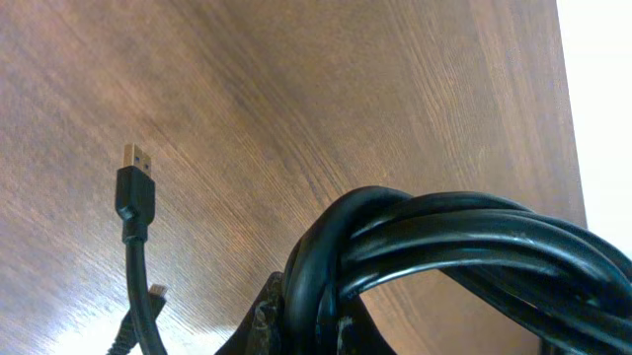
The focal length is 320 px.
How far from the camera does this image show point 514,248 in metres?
0.082

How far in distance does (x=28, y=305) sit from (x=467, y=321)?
0.553 meters

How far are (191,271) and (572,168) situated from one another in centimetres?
62.3

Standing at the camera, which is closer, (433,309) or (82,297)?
(82,297)

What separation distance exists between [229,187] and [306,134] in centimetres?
8.6

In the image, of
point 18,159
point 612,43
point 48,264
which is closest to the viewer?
point 18,159

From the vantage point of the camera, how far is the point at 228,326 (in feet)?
1.032

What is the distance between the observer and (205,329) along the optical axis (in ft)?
0.998

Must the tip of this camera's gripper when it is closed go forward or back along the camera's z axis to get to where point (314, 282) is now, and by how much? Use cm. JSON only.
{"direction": "back", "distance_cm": 1.8}

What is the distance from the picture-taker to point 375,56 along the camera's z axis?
316 millimetres

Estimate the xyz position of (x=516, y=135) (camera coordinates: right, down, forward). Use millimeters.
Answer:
(285, -61, 454)

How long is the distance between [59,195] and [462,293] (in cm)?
51.1

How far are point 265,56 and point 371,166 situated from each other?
15.7 cm

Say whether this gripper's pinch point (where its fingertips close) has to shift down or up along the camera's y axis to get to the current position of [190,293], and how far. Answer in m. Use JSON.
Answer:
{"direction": "down", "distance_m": 0.070}

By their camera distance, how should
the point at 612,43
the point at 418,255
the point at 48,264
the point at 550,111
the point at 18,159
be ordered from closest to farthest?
the point at 418,255 → the point at 18,159 → the point at 48,264 → the point at 612,43 → the point at 550,111

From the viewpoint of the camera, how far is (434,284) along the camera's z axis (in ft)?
1.476

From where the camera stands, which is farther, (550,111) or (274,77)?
(550,111)

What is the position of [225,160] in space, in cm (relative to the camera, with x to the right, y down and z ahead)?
(-7.8, -1.5, 27.3)

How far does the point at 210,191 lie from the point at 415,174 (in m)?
0.233

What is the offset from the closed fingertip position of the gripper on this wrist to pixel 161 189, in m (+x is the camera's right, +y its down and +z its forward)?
(-0.123, -0.024, 0.160)

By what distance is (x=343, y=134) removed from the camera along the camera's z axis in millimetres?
320

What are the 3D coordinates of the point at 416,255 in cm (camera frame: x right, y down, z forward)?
(2.6, 2.0, 8.4)

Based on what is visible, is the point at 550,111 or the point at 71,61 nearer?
the point at 71,61

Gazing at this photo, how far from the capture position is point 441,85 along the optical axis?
1.197ft

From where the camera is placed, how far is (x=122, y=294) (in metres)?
0.261

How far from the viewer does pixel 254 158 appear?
0.285m

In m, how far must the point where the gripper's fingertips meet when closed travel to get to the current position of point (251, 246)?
0.220
